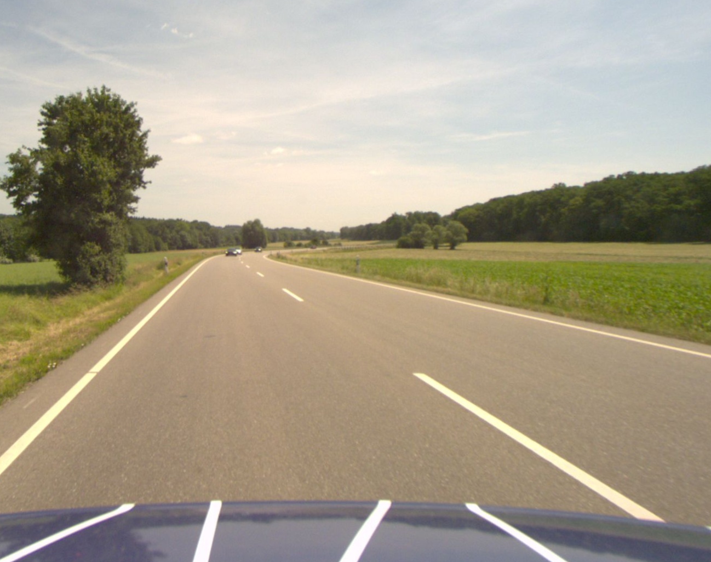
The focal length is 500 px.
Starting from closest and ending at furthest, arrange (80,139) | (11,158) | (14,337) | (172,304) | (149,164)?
1. (14,337)
2. (172,304)
3. (11,158)
4. (80,139)
5. (149,164)

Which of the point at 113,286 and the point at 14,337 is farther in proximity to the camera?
the point at 113,286

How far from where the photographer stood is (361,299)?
1544 centimetres

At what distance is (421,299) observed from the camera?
15.7 m

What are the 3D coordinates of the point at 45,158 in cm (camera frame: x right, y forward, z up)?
(-1483, 2089, 592)

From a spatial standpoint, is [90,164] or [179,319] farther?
[90,164]

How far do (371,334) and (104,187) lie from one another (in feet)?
48.1

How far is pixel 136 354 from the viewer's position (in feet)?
24.0

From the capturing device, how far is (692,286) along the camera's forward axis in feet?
127

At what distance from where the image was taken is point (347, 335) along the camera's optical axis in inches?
372

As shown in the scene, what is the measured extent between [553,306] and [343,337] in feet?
25.0

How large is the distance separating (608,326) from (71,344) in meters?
9.74

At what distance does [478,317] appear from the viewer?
1199 cm

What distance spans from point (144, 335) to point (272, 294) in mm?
8218

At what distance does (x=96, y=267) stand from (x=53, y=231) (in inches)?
93.5

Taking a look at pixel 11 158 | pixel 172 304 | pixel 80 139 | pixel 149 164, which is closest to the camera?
pixel 172 304

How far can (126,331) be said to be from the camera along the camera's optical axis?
9.16 metres

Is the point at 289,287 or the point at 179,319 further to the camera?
the point at 289,287

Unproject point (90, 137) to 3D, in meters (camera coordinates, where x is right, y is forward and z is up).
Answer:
(-11.66, 19.65, 6.34)

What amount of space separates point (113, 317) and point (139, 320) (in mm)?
686

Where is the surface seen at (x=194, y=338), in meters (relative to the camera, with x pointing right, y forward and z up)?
(-2.94, 8.74, -1.06)

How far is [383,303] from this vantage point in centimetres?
1468

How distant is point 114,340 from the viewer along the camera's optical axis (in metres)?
8.13
